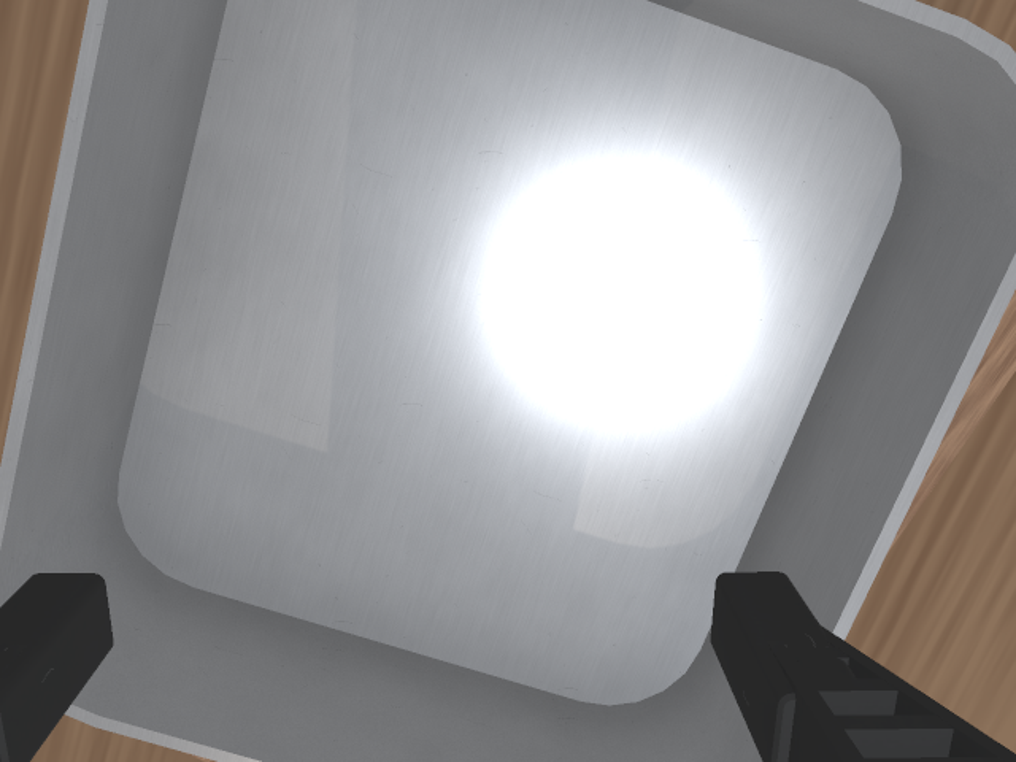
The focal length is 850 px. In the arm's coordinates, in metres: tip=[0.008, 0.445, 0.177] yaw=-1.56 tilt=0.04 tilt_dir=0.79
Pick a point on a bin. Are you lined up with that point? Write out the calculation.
Bin: pixel (492, 354)
Going straight down, the gripper lands at: (474, 333)
Gap right in the image ≈ 0.007 m
Gap up in the image ≈ -0.008 m
Image right, in the arm's axes = (cos(yaw), sin(yaw)) = (cos(-1.56), sin(-1.56)) = (0.011, -1.000)
Image up, in the arm's axes = (-sin(yaw), cos(yaw)) = (1.000, 0.011)
Move = gap right × image right + gap up × image up = 0.007 × (0.011, -1.000) + (-0.008) × (1.000, 0.011) = (-0.008, -0.007) m
New position = tip + move = (0.008, 0.445) + (-0.008, -0.007) = (0.000, 0.438) m
Distance to move = √((-0.008)² + (-0.007)²) = 0.011 m
Lined up (within 0.02 m)? 0.011 < 0.02, so yes
